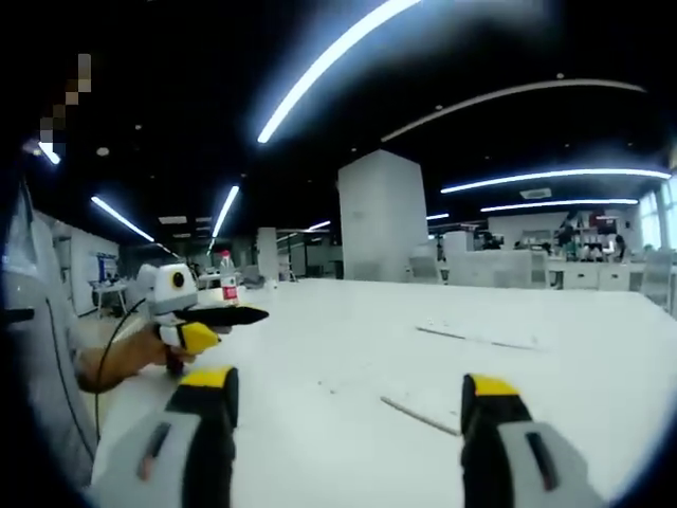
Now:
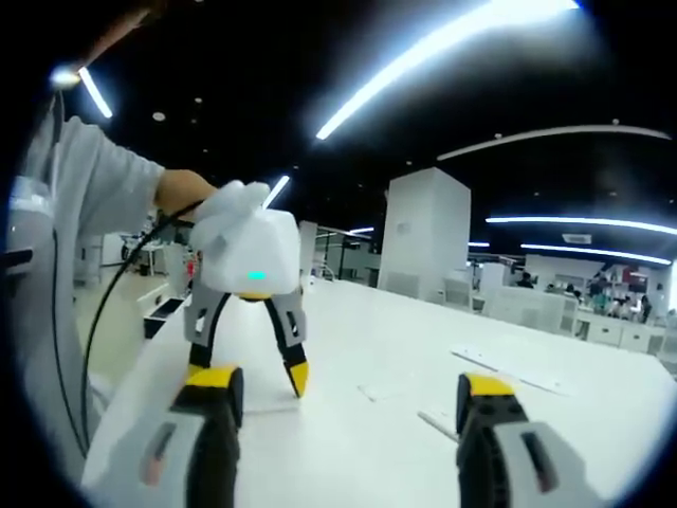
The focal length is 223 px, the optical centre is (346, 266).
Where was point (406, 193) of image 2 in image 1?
[356, 179]
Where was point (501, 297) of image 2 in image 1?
[468, 264]
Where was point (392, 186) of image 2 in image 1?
[341, 176]
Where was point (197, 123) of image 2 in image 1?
[140, 150]
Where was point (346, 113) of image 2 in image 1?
[282, 114]
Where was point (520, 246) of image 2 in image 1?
[480, 210]
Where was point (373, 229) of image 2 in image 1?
[330, 221]
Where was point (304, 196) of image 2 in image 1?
[256, 202]
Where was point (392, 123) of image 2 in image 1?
[331, 114]
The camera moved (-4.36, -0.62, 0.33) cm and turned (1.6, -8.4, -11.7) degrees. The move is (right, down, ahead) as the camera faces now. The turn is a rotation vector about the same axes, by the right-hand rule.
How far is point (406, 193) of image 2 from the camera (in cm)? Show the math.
Same point in image 1: (356, 179)
Lens distortion: small
Without the rotation = (356, 179) rotated by (-1.6, 8.4, 11.7) degrees = (406, 191)
Shift in y = 191 - 193 = -2 px, too small to triangulate
Depth by eye ~ 308.4 cm
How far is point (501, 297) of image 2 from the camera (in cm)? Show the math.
Same point in image 1: (468, 264)
Lens distortion: too large to triangulate
Depth by eye ~ 97.8 cm
